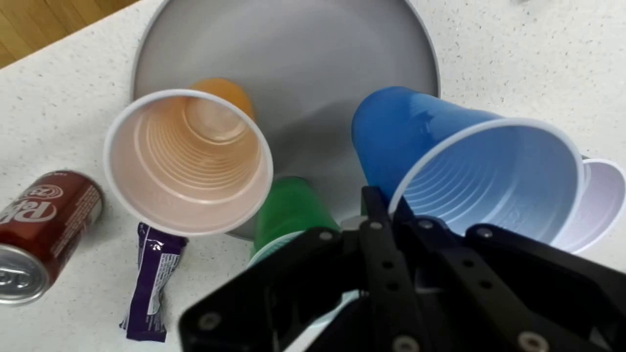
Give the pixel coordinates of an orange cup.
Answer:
[189, 161]

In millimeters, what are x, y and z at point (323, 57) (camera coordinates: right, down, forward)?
(6, -98, 305)

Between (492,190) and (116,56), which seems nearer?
(492,190)

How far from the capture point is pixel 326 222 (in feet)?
0.848

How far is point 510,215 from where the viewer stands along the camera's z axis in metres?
0.188

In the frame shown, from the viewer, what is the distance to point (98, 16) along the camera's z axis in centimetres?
100.9

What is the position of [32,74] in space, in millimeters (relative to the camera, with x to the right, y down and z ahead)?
(-221, -76, 278)

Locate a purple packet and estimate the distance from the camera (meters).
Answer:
[151,288], 0.350 meters

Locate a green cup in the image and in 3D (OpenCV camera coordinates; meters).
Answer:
[288,210], at (-0.022, 0.030, 0.275)

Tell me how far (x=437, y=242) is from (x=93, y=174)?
318mm

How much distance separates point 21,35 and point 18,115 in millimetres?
978

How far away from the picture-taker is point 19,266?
236 mm

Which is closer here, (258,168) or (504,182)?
(504,182)

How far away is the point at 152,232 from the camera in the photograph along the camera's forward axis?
34.6cm

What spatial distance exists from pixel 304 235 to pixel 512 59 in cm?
31.2

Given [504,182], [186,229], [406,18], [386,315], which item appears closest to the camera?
[386,315]

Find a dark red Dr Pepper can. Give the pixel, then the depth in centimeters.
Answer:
(53, 230), 25.7 centimeters

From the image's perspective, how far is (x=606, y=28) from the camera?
1.100 feet

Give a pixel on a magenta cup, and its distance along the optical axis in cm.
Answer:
(600, 205), 29.3 cm

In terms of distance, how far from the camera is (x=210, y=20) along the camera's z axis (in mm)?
276

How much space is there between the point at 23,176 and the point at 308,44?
0.898 feet

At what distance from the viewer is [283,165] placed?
343 mm
